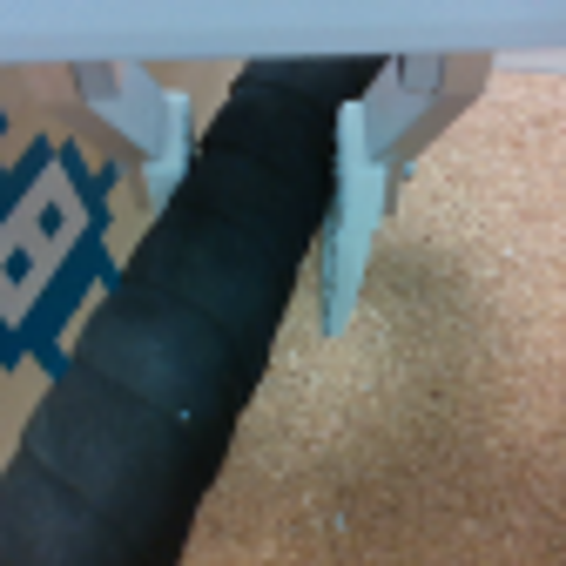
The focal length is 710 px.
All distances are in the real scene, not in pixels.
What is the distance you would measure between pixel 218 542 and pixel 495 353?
125 mm

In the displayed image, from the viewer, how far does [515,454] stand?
0.825ft

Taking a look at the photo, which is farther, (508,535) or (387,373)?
(387,373)

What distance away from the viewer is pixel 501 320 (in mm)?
283

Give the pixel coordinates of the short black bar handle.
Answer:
[205,380]

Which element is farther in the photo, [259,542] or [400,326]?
[400,326]

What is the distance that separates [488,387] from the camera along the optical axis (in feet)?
0.878

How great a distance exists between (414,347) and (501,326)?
35 millimetres

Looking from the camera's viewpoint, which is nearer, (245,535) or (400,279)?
(245,535)

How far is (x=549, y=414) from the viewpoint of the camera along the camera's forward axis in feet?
0.847

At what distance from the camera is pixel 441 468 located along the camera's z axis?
252 mm

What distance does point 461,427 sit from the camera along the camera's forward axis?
0.853 ft

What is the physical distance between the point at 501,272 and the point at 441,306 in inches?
1.18

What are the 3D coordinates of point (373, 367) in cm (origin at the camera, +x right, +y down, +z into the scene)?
(3.3, 3.3, 27.9)

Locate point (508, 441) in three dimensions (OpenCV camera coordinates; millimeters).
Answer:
(78, 56, 255)

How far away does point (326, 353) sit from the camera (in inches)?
11.20

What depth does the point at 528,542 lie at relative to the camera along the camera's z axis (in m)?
0.234

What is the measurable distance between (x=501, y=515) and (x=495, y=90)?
0.212 m
